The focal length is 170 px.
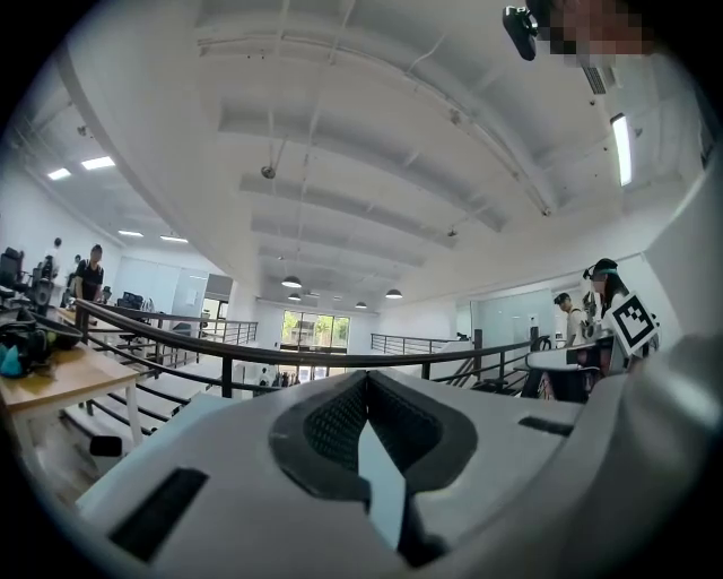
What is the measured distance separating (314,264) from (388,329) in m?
4.11

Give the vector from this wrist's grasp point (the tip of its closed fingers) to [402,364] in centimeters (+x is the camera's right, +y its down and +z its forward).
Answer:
(29.1, 52.5, 110.6)

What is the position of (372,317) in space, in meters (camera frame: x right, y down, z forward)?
(0.403, 1.292, 7.569)

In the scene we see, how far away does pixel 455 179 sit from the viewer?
2530 mm

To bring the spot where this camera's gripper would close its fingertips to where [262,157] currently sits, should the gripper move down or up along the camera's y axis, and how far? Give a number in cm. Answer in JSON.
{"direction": "up", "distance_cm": 234.4}

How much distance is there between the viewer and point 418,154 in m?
2.17

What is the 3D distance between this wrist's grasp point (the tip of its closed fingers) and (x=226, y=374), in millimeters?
1138

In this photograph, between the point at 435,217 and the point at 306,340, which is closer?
the point at 435,217

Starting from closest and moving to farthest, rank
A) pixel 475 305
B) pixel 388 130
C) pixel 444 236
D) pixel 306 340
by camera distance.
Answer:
pixel 388 130, pixel 444 236, pixel 475 305, pixel 306 340

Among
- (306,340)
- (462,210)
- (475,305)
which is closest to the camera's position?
(462,210)

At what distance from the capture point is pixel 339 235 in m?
4.80

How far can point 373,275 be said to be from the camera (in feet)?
21.72

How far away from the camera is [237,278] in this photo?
429.5 cm

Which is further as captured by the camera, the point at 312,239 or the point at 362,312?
the point at 362,312

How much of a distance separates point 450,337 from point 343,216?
454.4cm

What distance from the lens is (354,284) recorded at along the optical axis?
7.39 m

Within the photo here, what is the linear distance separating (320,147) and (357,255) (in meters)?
3.69

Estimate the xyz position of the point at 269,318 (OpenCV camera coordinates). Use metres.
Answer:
(-3.906, 1.252, 6.570)

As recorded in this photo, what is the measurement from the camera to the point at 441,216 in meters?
3.64

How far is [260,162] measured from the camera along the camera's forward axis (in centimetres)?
240.7

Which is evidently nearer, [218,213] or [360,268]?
[218,213]

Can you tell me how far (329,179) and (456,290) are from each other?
4365 mm

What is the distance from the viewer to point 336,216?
3979mm

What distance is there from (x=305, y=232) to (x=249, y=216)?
5.279ft

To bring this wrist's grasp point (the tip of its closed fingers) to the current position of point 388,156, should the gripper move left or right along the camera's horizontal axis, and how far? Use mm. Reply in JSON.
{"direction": "right", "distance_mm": 386}

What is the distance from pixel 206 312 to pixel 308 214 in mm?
4454

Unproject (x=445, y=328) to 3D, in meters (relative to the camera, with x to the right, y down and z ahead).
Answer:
(2.566, 1.253, 4.965)
